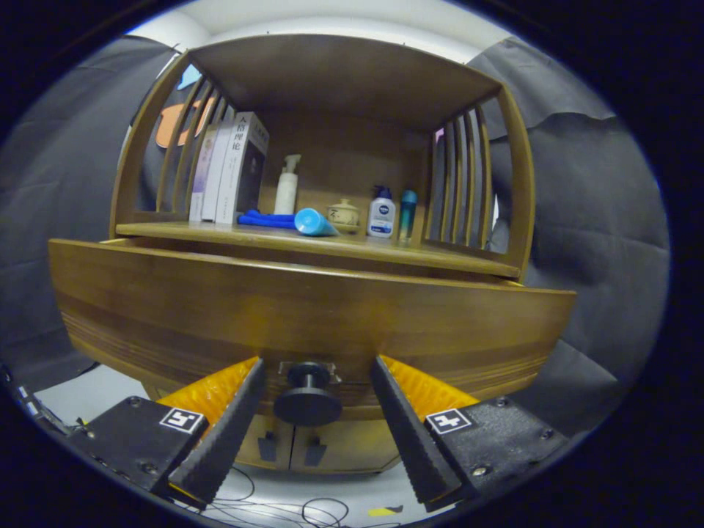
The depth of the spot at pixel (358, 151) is 52.6 cm.
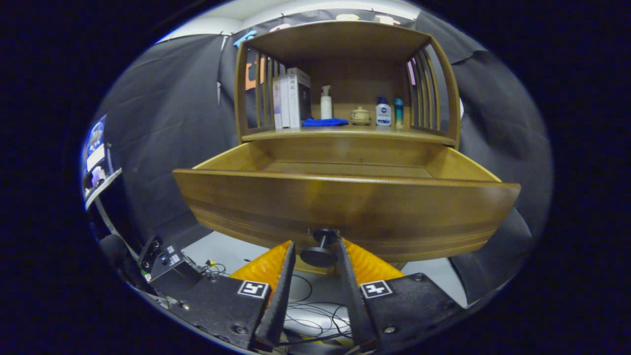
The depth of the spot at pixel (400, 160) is 39.6 cm.
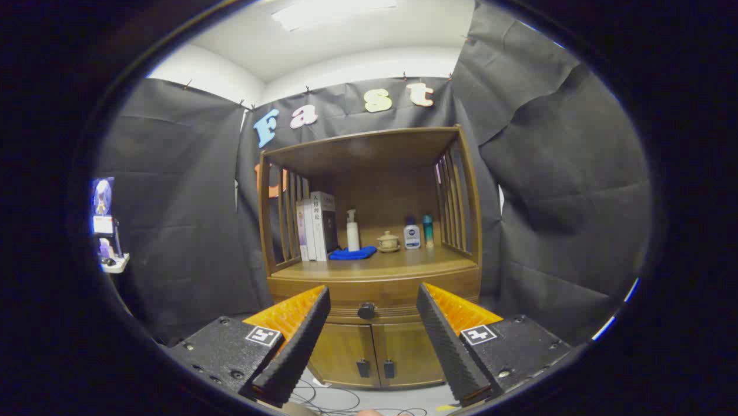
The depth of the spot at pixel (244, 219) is 112.3 cm.
